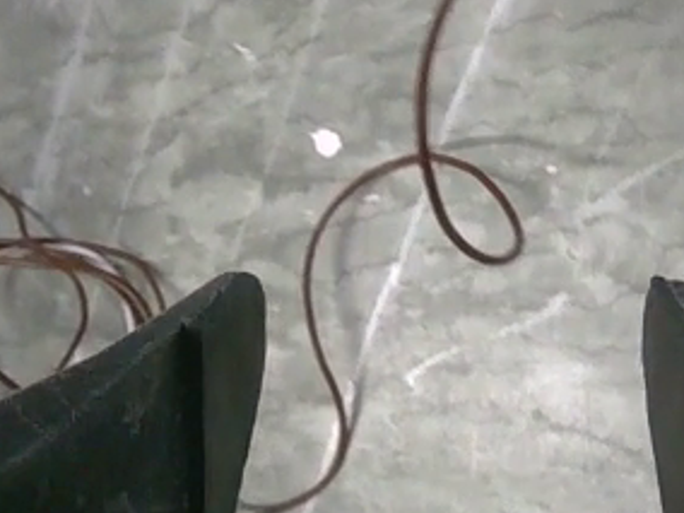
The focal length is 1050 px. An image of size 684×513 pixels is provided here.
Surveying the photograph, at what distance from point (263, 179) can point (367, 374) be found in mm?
53

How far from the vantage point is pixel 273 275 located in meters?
0.26

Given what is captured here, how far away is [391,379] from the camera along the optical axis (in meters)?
0.25

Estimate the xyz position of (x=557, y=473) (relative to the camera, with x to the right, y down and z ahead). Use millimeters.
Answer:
(49, 49, 234)

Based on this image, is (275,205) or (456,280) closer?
(456,280)

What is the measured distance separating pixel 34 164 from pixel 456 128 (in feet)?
0.41

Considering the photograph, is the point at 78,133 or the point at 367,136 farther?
the point at 78,133

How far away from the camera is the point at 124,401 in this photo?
0.11 metres

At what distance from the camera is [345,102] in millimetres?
241

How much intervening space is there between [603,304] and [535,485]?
4.7 cm

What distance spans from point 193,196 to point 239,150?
0.02m

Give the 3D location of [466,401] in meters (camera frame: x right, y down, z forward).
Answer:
(0.029, 0.033, 0.243)

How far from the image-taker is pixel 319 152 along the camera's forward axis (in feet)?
0.81

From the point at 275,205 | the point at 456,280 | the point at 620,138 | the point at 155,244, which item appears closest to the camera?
the point at 620,138

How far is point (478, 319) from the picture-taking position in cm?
23.6

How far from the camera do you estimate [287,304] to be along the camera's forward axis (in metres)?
0.26

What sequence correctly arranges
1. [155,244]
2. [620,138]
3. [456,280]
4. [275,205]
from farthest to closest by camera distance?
[155,244] > [275,205] > [456,280] > [620,138]

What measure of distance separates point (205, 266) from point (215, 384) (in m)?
0.15

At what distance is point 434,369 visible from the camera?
24.5cm

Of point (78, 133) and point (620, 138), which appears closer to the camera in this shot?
point (620, 138)

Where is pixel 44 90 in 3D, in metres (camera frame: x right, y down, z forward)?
(-0.078, -0.044, 0.287)

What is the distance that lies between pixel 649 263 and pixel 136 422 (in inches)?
5.47

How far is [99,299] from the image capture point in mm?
294
